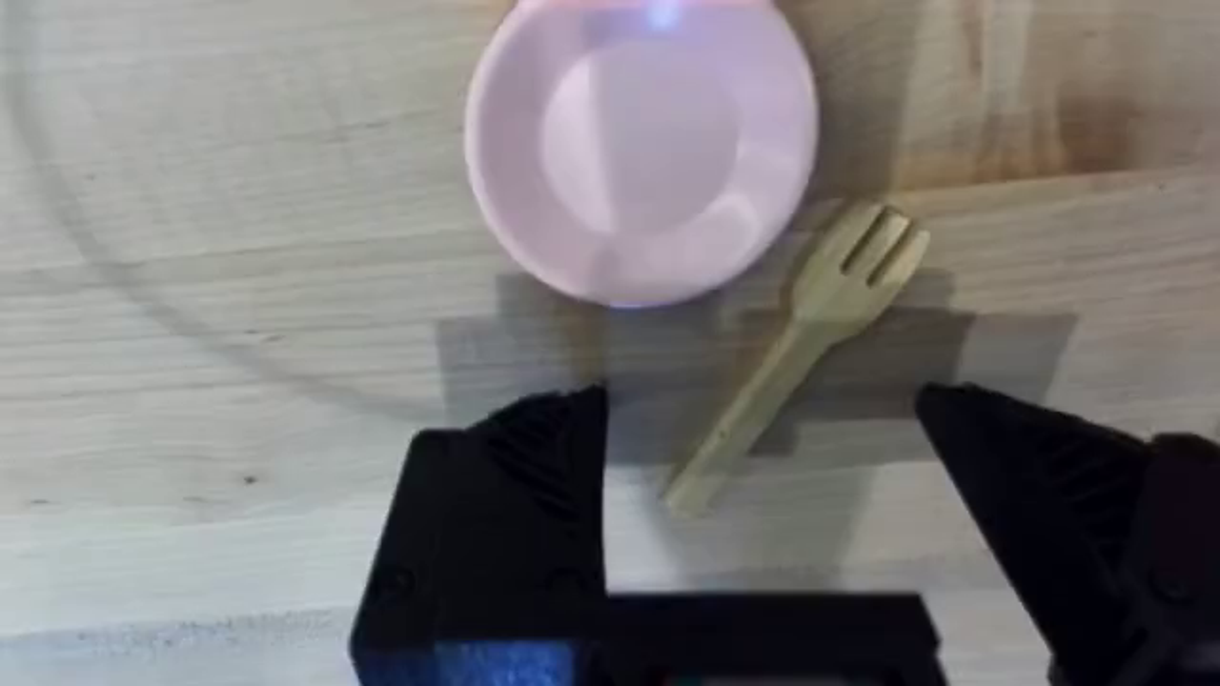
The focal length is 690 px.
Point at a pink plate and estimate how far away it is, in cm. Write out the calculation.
Position in the image: (641, 107)
Edge pixels: (466, 153), (813, 153)
Span in the image = 813 − 466 = 347 px
Real span ≈ 7.9 cm
Depth = focal length × real span / span in the image = 690 × 7.9 / 347 = 15.7 cm
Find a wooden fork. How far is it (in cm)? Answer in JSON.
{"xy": [858, 269], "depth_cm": 18.6}
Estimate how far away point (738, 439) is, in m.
0.215
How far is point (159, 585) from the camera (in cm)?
24.1
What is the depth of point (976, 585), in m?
0.258
